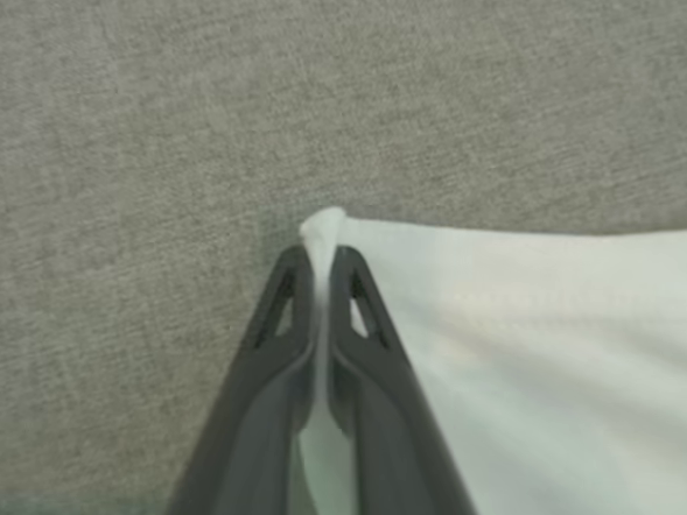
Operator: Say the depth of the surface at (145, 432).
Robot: 11.3 cm
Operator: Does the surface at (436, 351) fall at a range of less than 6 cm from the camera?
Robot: no
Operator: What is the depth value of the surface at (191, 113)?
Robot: 12.2 cm
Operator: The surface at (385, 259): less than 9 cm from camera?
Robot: no
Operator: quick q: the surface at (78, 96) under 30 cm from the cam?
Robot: yes
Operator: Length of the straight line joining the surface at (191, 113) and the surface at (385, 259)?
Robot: 5.3 cm
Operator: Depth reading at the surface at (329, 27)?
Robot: 12.9 cm
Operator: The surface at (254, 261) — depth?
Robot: 11.9 cm
